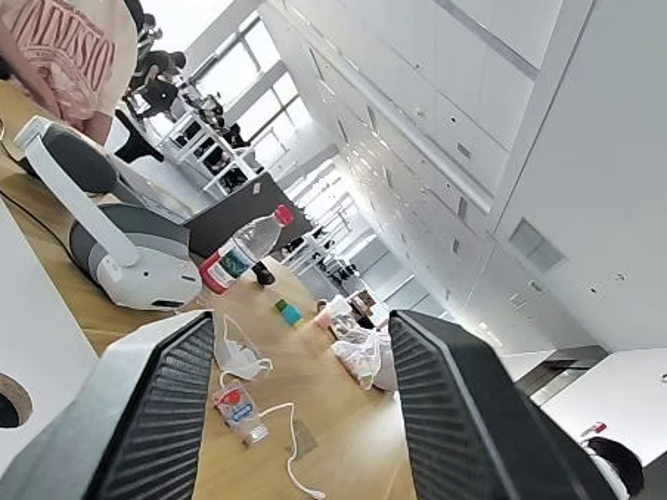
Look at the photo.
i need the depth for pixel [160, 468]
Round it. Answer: 7 cm
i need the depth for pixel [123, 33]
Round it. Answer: 118 cm
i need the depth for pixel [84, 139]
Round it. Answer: 61 cm
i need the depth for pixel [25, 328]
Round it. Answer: 36 cm
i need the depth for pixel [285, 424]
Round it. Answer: 67 cm
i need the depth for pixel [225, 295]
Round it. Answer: 91 cm
